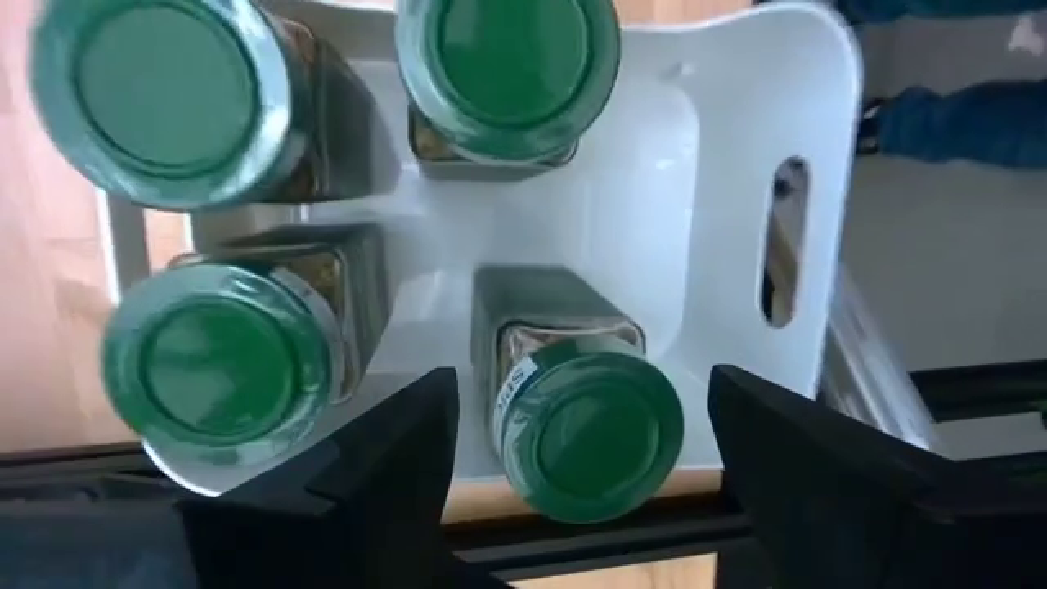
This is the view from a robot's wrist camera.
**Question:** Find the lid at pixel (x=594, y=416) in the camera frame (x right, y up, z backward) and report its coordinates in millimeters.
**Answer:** (14, -25, -114)

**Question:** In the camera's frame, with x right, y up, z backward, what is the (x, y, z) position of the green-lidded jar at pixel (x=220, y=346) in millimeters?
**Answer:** (-63, -9, -107)

